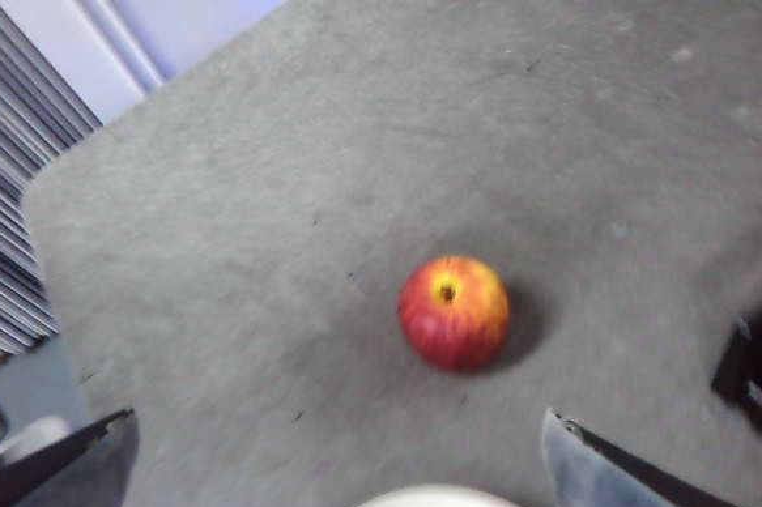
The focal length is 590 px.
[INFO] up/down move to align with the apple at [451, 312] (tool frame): 60 millimeters down
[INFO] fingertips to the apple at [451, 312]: 239 millimeters
